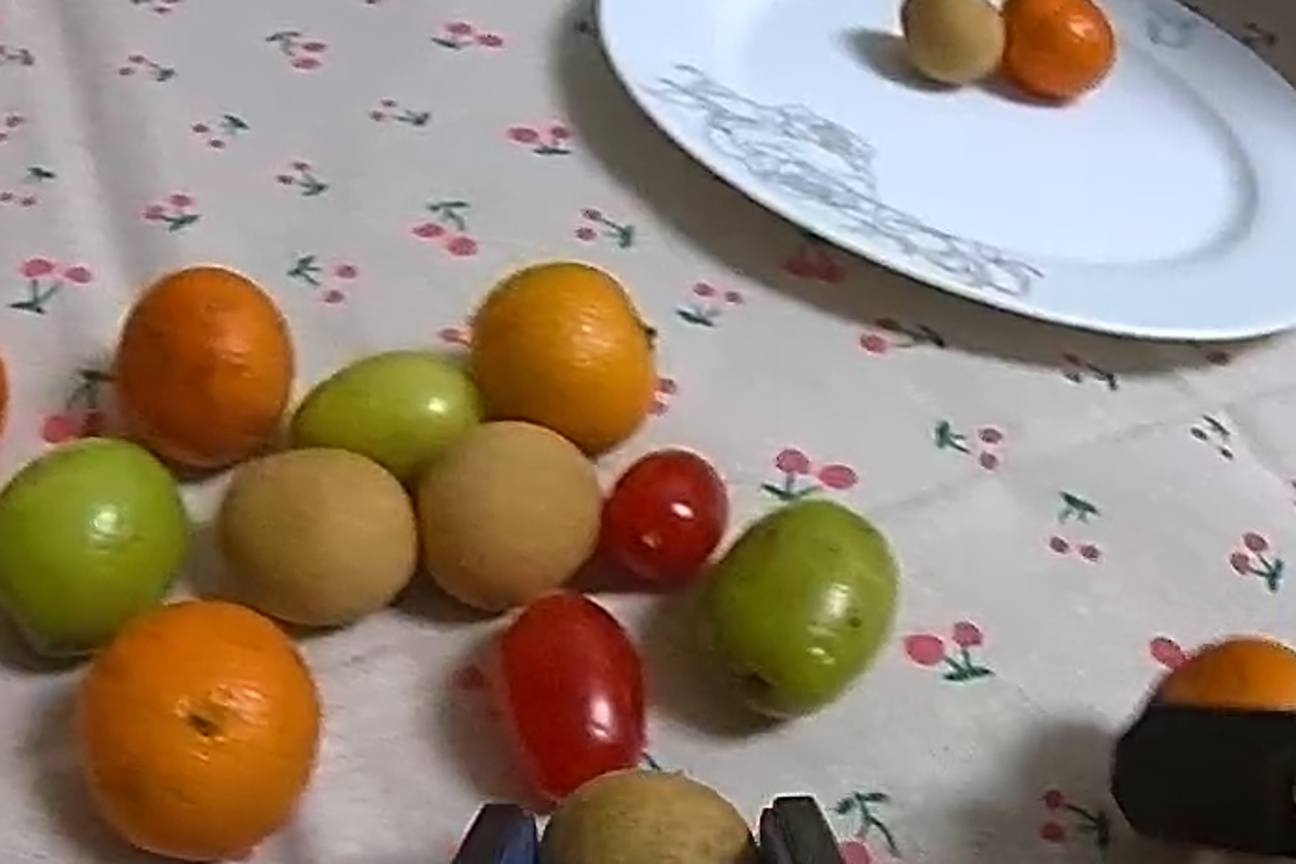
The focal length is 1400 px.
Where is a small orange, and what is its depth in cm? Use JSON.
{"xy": [195, 713], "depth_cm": 16.4}
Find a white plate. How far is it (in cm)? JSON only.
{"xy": [1192, 200], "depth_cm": 32.9}
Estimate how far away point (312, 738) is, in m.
0.176
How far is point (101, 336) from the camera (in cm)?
24.0
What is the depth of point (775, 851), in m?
0.133
